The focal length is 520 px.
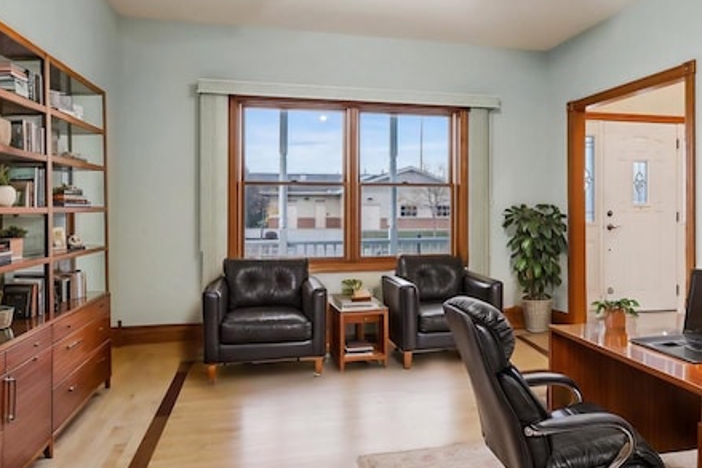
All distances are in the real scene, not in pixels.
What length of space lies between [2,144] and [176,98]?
2.63m

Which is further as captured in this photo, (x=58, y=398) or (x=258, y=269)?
(x=258, y=269)

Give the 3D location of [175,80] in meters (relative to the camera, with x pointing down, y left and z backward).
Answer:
(-1.45, 1.64, -4.94)

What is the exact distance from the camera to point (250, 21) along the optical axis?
483 cm

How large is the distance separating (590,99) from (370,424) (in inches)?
145

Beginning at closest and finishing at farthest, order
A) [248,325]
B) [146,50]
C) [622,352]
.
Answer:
1. [622,352]
2. [248,325]
3. [146,50]

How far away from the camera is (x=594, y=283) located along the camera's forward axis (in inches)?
230

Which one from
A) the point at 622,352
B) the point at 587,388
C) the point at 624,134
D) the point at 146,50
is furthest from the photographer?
the point at 624,134

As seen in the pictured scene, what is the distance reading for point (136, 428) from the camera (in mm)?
3246

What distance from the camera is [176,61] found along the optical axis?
493cm

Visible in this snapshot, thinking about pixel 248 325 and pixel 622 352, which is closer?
pixel 622 352

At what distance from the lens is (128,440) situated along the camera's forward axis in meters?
3.09

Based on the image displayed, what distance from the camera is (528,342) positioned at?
4.98m

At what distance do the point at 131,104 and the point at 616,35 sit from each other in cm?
445

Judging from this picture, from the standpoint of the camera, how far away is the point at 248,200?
5.17 meters

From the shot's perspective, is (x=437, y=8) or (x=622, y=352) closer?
(x=622, y=352)

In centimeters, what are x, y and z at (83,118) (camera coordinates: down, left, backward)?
(-81, 186, -375)

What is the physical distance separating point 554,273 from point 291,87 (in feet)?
10.7

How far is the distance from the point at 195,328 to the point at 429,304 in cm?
222

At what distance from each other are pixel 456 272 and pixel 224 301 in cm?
214

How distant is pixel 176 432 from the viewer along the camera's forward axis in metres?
3.19

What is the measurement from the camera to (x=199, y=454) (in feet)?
9.50

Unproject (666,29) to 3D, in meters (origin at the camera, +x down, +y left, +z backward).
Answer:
(-1.60, -2.46, -3.80)
